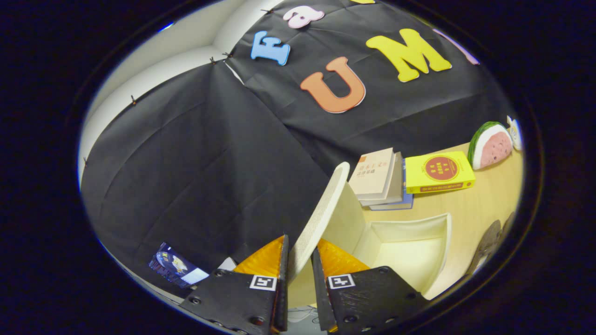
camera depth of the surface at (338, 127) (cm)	82.3
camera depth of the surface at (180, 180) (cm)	61.3
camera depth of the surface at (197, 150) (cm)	68.4
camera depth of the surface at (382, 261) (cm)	29.1
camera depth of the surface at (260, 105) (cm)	87.6
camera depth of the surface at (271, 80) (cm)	81.0
